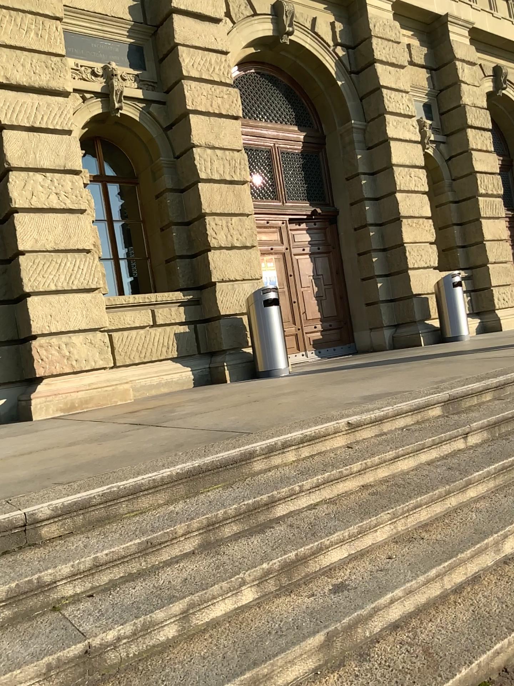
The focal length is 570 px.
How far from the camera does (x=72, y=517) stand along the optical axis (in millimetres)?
2303

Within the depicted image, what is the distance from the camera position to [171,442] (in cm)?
308

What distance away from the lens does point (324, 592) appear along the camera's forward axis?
2.05 meters

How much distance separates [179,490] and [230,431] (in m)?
0.72

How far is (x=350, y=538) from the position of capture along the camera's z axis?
93.0 inches

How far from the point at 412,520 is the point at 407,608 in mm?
482

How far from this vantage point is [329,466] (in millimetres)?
2879

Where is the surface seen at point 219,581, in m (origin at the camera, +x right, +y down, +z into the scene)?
(-0.13, 0.87, 2.01)

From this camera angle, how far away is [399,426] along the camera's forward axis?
3.42 m

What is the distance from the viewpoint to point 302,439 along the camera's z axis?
3.10 m

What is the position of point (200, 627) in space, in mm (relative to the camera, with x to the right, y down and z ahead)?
(-184, 974, 1900)

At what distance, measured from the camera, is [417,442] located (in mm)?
3268

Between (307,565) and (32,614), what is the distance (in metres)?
1.00

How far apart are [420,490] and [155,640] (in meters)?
1.40

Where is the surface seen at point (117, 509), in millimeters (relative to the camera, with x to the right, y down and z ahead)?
(-576, 724, 2373)

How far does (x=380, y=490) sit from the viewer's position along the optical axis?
2.68m

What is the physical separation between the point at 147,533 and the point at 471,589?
127 cm
